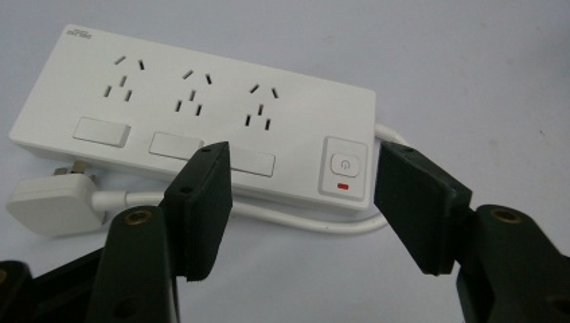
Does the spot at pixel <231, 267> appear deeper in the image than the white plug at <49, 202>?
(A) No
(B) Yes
B
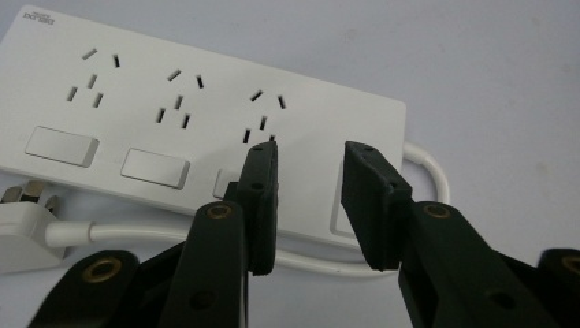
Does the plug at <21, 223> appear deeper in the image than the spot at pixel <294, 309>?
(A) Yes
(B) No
B
